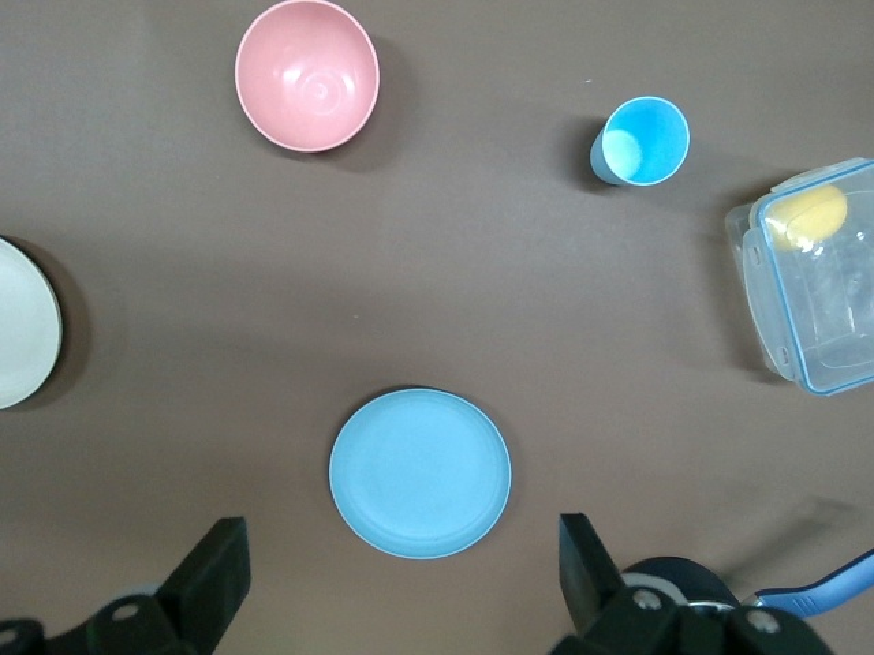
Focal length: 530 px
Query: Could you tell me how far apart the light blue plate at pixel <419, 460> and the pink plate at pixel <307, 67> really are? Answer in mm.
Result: 432 mm.
